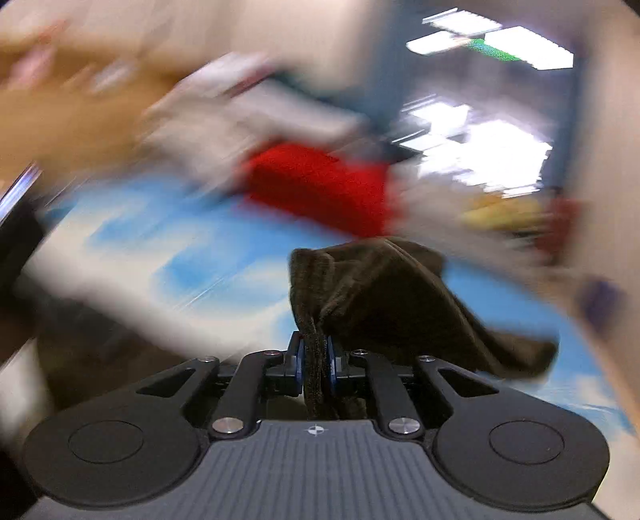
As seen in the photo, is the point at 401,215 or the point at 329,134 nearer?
the point at 329,134

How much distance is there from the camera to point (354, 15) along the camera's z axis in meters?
1.703

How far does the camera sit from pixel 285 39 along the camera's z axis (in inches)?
66.10

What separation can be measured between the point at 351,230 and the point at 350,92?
5.212 ft

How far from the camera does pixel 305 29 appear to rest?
1.654 meters

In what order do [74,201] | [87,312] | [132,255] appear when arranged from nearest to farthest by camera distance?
[87,312] < [132,255] < [74,201]

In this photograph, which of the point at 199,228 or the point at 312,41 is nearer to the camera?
the point at 199,228

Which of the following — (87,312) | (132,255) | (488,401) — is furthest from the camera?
(132,255)

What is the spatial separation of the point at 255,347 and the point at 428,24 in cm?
279.7

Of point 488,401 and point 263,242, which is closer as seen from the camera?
point 488,401

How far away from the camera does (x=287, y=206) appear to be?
119.3 cm

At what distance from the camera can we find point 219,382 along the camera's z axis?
85mm

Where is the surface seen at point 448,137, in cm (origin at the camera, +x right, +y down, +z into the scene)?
(111.7, -116.5, 224.7)

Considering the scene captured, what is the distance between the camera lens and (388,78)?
2029 millimetres

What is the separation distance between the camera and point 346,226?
1146mm

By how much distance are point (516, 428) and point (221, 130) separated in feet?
4.777

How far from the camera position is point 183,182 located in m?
1.278

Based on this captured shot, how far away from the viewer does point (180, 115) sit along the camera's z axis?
47.81 inches

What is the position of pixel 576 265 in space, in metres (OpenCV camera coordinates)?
(1.529, -0.039, 1.297)

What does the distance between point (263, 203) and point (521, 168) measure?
6.831ft

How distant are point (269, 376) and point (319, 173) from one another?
1.118 meters

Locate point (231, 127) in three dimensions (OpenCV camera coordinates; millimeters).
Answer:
(-405, -667, 1229)

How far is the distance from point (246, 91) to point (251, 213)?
64.6 cm
